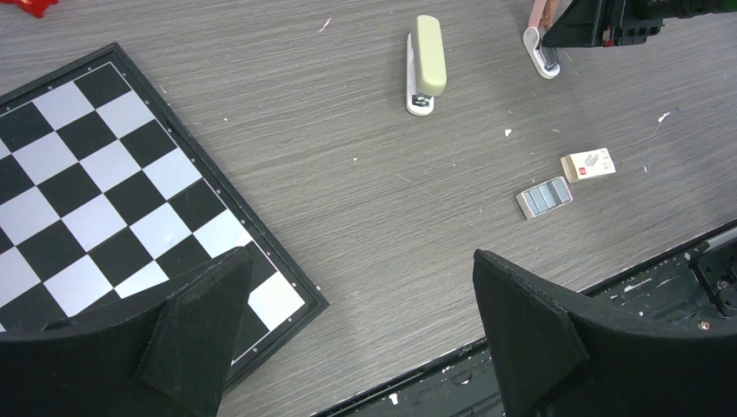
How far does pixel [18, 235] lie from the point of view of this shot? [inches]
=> 11.5 in
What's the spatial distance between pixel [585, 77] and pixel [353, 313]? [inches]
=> 16.2 in
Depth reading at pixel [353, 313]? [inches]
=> 13.6 in
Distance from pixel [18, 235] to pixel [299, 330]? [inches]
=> 9.1 in
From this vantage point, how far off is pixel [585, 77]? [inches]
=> 18.6 in
